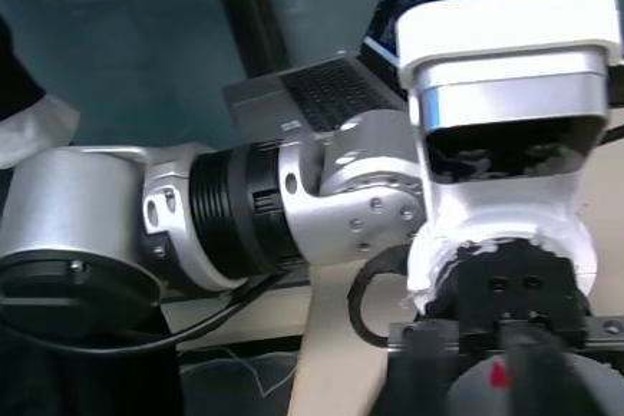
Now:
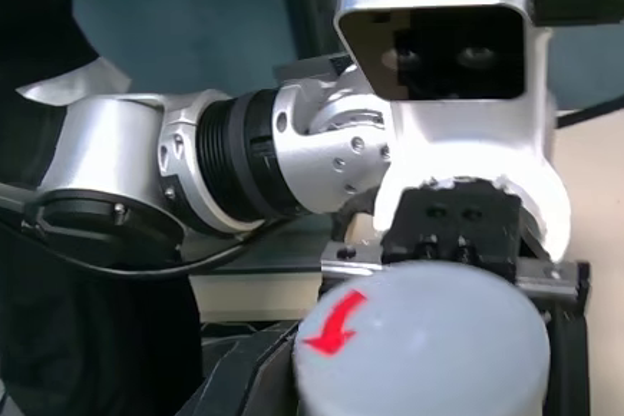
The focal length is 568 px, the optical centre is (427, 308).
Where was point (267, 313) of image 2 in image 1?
[243, 334]
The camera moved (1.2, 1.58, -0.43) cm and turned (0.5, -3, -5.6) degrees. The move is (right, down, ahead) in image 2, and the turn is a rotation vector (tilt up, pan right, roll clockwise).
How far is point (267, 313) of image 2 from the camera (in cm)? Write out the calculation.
Match in image 1: (243, 334)
Lens distortion: small
Without the rotation = (243, 334) rotated by (-0.5, 3, 5.6) degrees = (273, 322)
Parallax in y = 322 − 313 = 9 px, too small to triangulate
Estimated depth ≈ 110.3 cm
